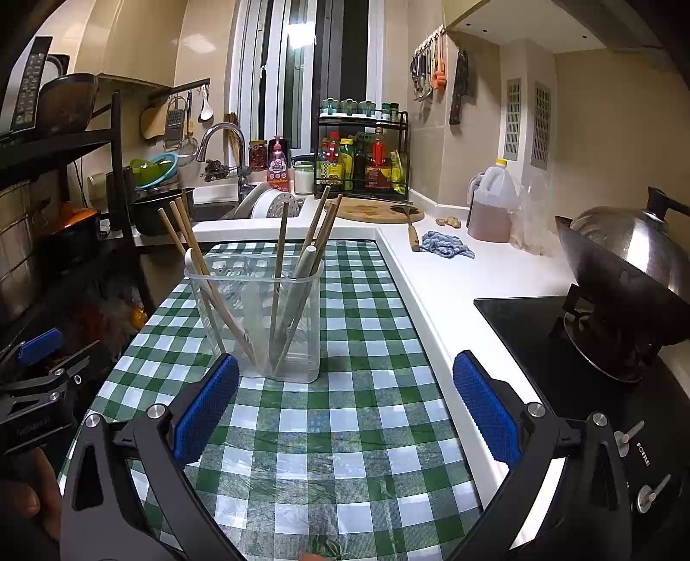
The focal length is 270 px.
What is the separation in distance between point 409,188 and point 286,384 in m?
1.021

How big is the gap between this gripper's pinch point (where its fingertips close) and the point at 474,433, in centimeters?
17.8

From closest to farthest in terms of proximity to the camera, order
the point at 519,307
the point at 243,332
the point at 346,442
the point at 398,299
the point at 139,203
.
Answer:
the point at 346,442 < the point at 243,332 < the point at 519,307 < the point at 398,299 < the point at 139,203

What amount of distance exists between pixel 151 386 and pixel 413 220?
80.4cm

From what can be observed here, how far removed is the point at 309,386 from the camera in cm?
31.9

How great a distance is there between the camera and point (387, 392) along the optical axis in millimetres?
311

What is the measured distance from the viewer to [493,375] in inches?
10.24

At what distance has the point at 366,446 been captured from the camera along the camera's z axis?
0.244m

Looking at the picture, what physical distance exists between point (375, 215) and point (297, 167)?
0.556 m

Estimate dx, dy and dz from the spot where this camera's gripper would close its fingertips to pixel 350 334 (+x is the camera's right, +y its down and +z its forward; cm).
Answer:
(0.8, 4.6, 28.2)

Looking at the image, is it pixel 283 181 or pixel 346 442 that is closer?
pixel 346 442

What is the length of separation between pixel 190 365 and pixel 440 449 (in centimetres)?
34.6

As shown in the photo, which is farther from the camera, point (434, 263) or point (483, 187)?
point (483, 187)

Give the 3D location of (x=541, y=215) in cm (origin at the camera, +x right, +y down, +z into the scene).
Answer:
(55.5, -19.0, 58.1)

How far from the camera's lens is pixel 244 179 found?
3.446ft

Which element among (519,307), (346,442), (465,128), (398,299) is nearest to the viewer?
(346,442)

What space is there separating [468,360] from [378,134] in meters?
1.179

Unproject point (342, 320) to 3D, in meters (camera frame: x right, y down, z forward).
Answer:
(-0.004, 0.064, 0.441)

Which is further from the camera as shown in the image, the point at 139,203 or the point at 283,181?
the point at 283,181

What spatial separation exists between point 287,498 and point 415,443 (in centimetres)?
14.6

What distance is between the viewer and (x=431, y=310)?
380 mm

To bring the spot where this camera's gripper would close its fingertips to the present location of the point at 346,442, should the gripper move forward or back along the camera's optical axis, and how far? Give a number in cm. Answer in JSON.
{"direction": "forward", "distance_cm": 11.8}

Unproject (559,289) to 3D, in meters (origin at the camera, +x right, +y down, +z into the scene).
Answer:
(0.484, 0.017, 0.452)

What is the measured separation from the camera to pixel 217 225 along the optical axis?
0.751m

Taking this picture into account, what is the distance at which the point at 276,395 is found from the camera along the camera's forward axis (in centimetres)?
30.1

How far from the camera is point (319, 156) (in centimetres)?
107.1

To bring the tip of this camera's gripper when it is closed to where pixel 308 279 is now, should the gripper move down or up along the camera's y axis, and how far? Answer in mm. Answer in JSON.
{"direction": "up", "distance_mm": 39}
